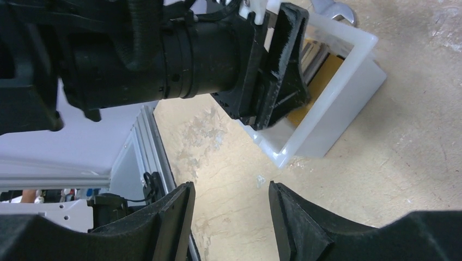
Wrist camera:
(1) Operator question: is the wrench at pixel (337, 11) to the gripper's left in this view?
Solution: no
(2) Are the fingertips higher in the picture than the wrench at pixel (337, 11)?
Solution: No.
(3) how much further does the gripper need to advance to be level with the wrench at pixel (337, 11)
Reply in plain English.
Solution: To be level with the wrench at pixel (337, 11), the gripper must still advance 19.5 cm.
